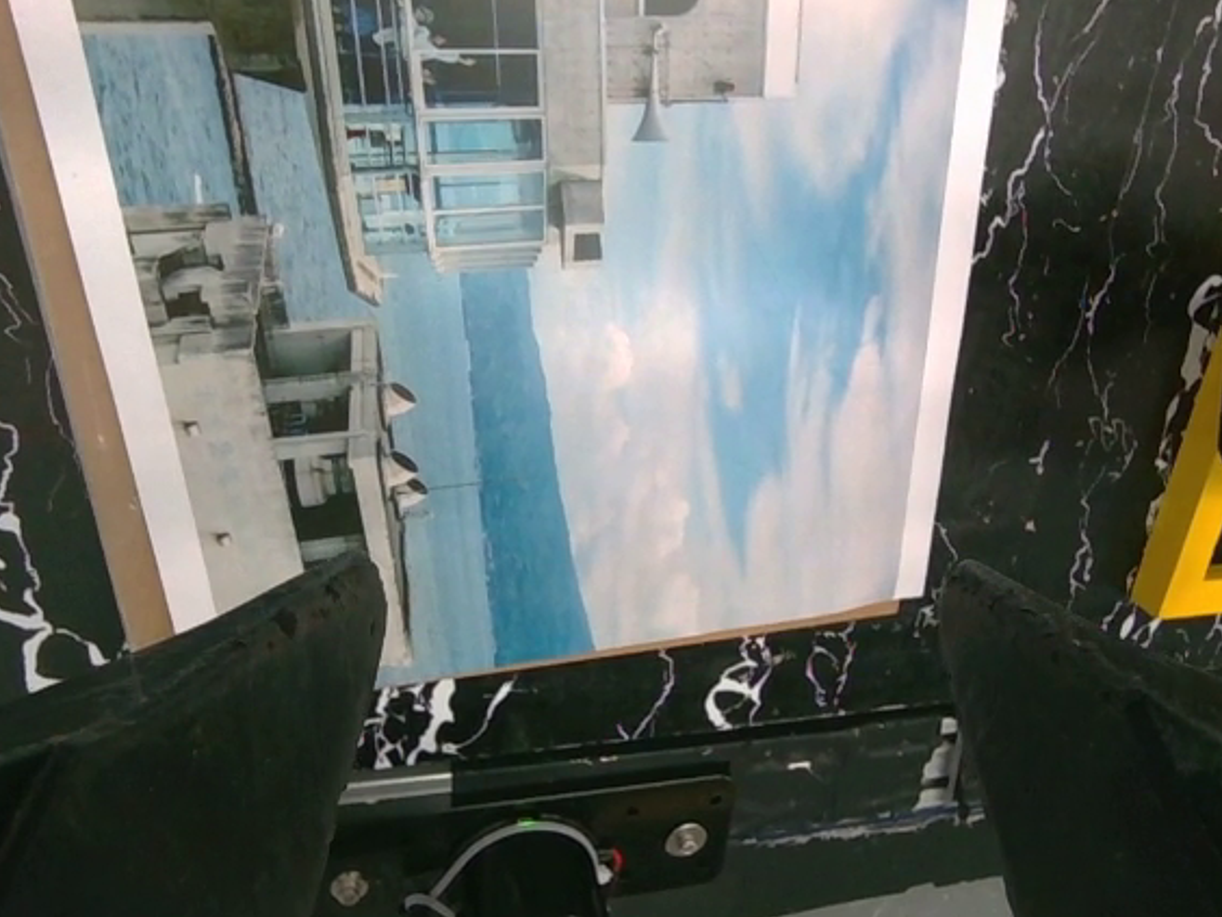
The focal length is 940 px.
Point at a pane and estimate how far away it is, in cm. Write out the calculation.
Location: (464, 191)
Edge pixels: (435, 193), (544, 188)
Span in the image = sqrt((544 - 435)^2 + (193 - 188)^2) = 109 px
Physical span: about 3.4 cm
Depth = focal length * physical span / span in the image = 940 * 3.4 / 109 = 29.3 cm
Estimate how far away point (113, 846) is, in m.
0.077
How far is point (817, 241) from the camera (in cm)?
33.4
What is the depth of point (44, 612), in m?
0.315
